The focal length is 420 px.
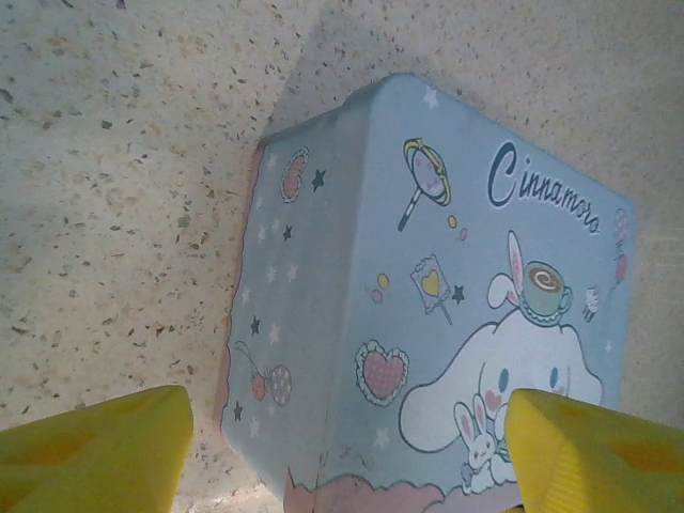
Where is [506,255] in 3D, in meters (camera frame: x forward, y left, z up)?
(0.136, -0.054, 0.000)

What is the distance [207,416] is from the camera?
0.514ft

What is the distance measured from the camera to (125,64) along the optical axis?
0.447 ft

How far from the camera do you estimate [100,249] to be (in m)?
0.134

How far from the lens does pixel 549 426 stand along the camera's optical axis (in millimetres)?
74

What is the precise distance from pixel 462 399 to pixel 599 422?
57 millimetres

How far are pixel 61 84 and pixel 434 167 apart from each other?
0.116 meters

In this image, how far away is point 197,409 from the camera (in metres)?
0.154

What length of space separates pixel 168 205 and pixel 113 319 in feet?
0.138

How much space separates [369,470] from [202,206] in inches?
4.12

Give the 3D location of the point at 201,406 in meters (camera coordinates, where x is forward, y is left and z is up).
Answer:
(0.155, 0.053, -0.056)

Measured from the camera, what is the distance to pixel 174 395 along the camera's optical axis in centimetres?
8.6

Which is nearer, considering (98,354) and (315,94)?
(98,354)

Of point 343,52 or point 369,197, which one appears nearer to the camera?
point 369,197

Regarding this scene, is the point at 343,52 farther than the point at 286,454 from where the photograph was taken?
Yes

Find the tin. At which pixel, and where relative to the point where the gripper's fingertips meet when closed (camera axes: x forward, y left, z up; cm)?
(353, 289), offset (0.6, -0.1, 2.6)

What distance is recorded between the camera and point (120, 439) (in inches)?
2.63

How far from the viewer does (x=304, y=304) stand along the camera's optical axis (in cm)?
11.3
